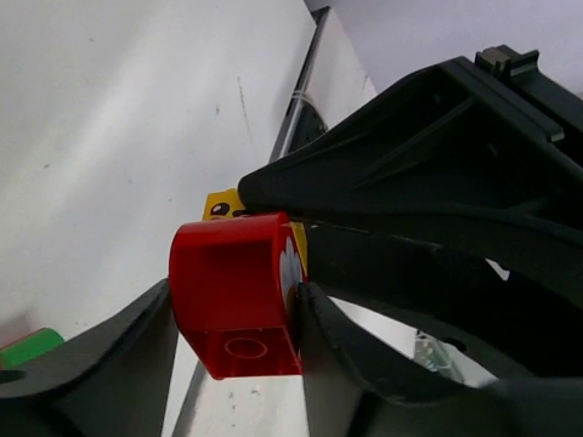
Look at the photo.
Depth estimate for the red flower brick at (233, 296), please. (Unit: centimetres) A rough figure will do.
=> That's 13 centimetres.
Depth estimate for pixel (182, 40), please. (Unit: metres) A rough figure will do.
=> The depth is 0.43 metres.
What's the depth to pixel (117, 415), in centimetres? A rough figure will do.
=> The camera is 8 centimetres from pixel (117, 415).
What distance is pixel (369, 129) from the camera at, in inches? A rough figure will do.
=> Close to 7 inches.
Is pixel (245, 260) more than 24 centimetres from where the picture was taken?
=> No.
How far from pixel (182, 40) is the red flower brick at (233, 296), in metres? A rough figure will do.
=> About 0.36 metres.
